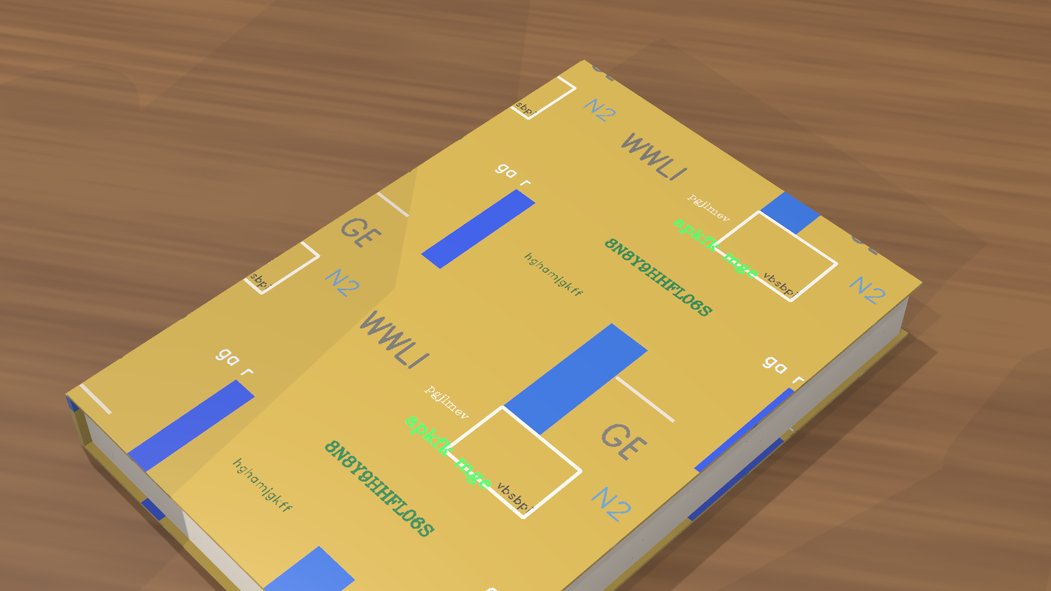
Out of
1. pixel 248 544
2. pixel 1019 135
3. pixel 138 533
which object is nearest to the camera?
pixel 248 544

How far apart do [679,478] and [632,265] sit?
0.065m

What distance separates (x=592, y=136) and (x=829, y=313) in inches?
3.26

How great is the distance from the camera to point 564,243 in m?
0.416

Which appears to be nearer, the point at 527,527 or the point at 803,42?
the point at 527,527

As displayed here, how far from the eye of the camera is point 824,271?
1.348ft

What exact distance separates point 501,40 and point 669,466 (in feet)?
0.580

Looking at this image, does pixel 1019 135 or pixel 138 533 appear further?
pixel 1019 135

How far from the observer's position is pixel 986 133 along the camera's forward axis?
47.5 centimetres

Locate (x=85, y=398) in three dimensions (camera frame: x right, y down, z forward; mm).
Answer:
(-101, 24, 382)

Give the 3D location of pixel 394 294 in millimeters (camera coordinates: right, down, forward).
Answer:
(-32, 0, 404)

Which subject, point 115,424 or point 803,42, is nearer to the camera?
point 115,424

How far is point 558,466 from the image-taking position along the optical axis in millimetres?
371

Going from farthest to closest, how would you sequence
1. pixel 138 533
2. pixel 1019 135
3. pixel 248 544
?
pixel 1019 135 → pixel 138 533 → pixel 248 544

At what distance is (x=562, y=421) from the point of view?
1.244 ft

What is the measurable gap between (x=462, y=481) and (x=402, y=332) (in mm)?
46

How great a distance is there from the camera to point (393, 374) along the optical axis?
0.388 meters

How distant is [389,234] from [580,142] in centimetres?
5.9

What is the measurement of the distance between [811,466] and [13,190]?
0.226 m

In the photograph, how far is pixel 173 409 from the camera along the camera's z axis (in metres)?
0.380

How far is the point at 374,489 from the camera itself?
0.366 meters

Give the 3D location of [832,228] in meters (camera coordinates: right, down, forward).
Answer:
(0.077, -0.017, 0.421)

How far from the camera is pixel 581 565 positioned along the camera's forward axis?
1.160ft
